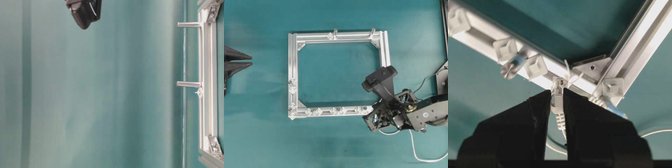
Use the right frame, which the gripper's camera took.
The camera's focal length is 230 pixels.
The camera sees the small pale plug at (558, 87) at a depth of 6.2 inches.
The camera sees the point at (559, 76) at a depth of 8.8 inches.
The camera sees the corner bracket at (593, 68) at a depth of 8.9 inches.
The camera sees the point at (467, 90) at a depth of 10.3 inches.
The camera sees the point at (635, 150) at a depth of 2.8 inches.
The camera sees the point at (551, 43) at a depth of 9.6 inches.
